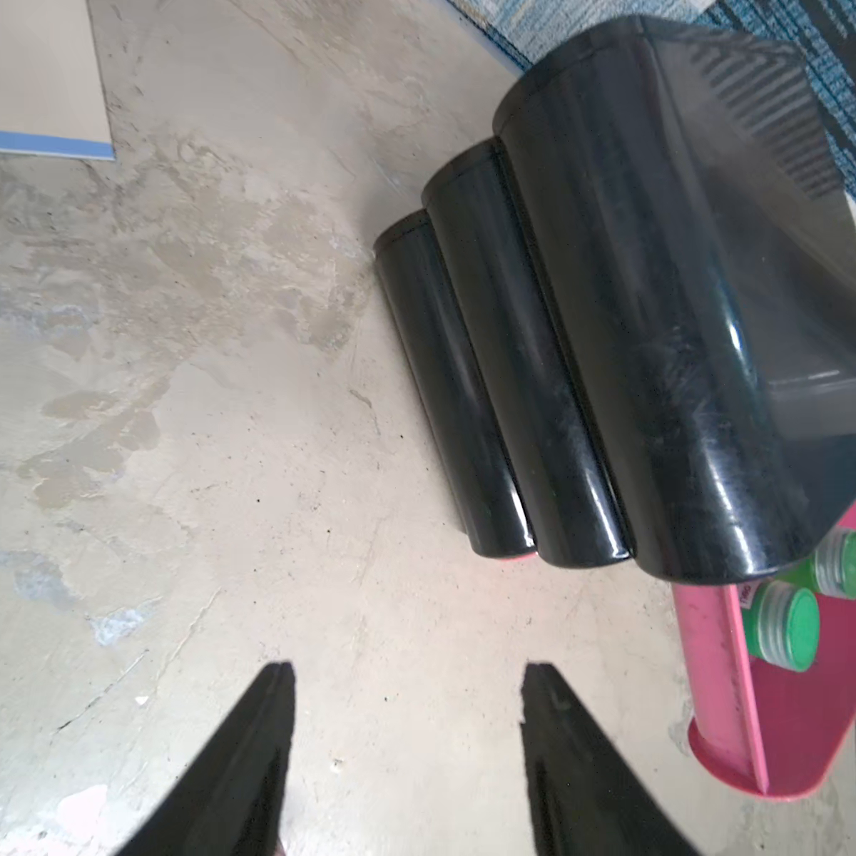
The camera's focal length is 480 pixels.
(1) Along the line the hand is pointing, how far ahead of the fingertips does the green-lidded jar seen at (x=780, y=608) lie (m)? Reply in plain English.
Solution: Depth-wise, along the approach, the green-lidded jar seen at (x=780, y=608) lies in front of the fingers by 0.090 meters.
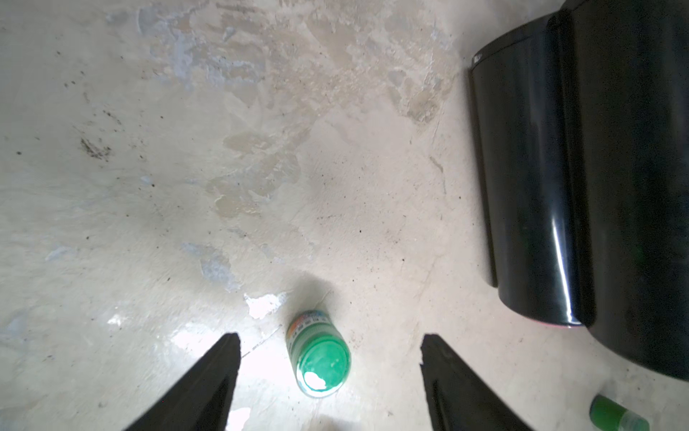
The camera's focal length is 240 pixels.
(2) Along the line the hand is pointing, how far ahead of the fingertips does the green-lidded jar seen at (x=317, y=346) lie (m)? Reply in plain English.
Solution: Depth-wise, along the approach, the green-lidded jar seen at (x=317, y=346) lies in front of the fingers by 0.024 meters.
